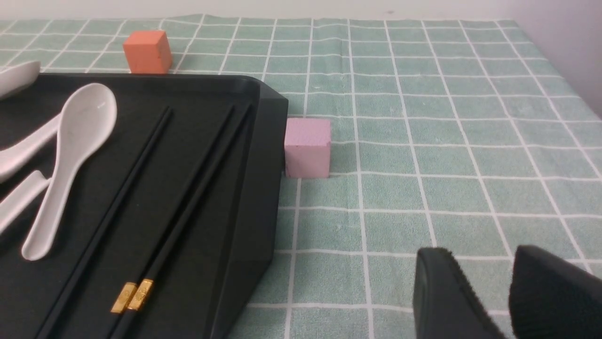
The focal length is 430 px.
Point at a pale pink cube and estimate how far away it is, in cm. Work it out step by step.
Position in the image: (307, 147)
Edge pixels: (308, 118), (308, 178)
Size in the image = 178 - 118 = 60 px
Physical size ≈ 4.9 cm
Distance from the camera = focal length × physical size / size in the image = 430 × 4.9 / 60 = 35.1 cm
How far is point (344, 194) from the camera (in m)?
0.337
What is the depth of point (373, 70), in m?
0.485
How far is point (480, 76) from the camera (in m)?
0.464
